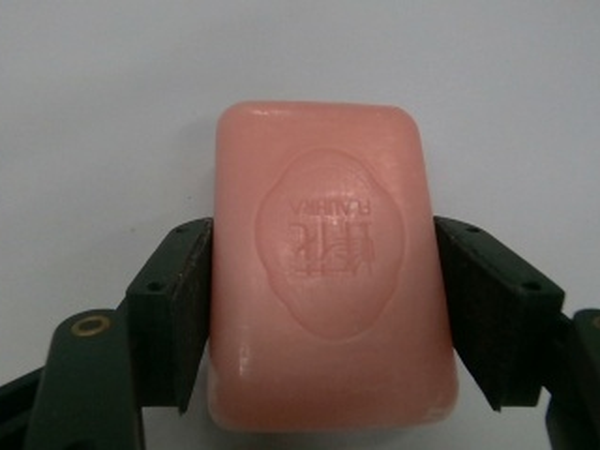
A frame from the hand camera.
Straight-line distance, the soap bar @ (332, 272) to pixel (570, 64): 0.14 meters.
The picture puts the soap bar @ (332, 272) at a depth of 0.08 meters.
Along the camera's viewing axis, pixel (169, 310) is 0.07 meters out.
